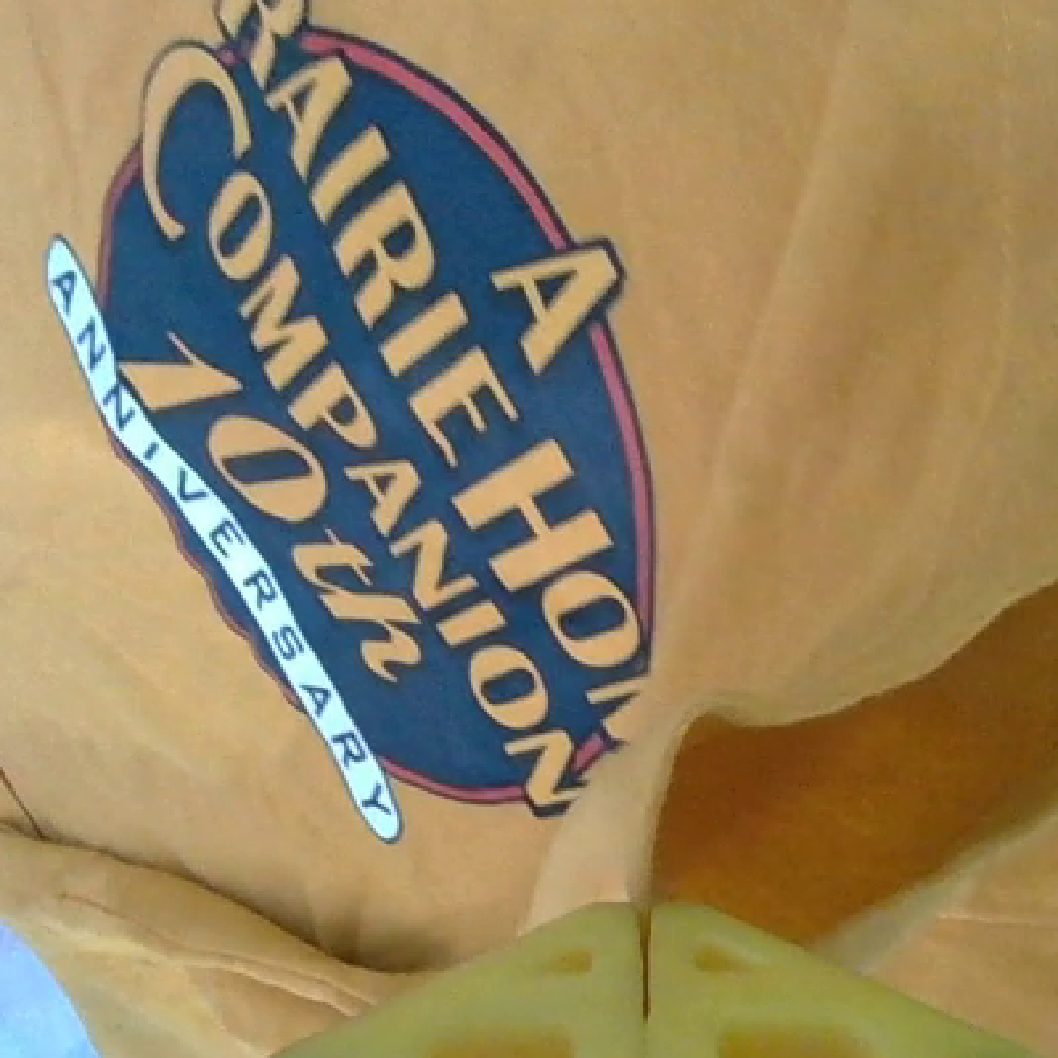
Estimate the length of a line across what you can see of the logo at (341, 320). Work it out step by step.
Real size ~ 15.7 cm
Endpoints: (159, 58), (623, 725)
Size in pixels = sqrt((623 - 159)**2 + (725 - 58)**2) = 813 px
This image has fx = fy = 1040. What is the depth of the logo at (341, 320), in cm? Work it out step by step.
Distance = focal length * real size / size in pixels = 1040 * 15.7 / 813 = 20.1 cm
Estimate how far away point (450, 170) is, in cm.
16.5
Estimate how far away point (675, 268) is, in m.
0.147
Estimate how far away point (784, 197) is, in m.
0.133
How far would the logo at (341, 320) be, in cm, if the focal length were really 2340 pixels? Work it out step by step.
Distance = focal length * real size / size in pixels = 2340 * 15.7 / 813 = 45.2 cm
